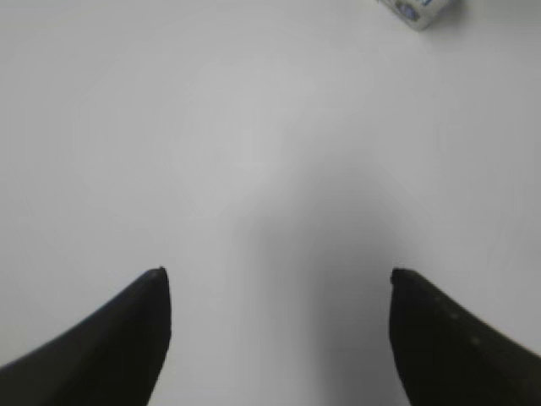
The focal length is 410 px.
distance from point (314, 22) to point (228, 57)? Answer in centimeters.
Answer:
~7.5 centimeters
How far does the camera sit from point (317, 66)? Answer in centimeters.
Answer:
~33.5 centimeters
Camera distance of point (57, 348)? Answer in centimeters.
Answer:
~7.8 centimeters
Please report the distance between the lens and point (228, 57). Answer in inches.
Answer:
~13.3 inches
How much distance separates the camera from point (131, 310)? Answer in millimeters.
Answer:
~93 millimeters
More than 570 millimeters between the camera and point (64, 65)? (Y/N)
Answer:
N
